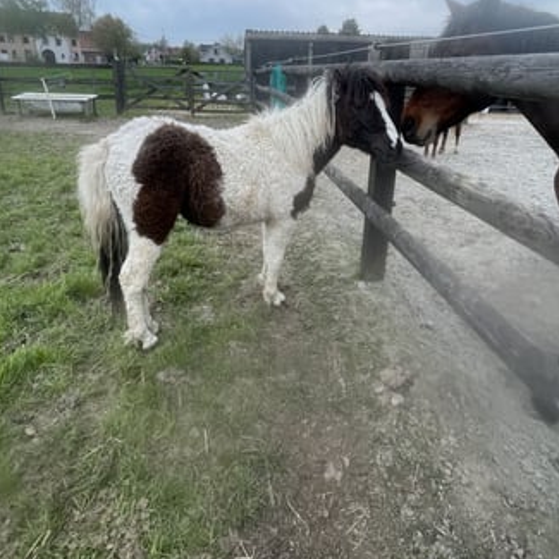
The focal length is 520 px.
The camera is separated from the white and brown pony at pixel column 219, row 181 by 215 cm.
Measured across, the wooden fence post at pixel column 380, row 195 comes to 14 cm.
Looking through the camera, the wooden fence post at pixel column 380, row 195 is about 263 cm away.
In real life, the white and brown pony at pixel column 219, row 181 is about 139 cm long.
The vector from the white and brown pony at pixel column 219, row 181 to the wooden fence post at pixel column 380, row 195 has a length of 90 cm.
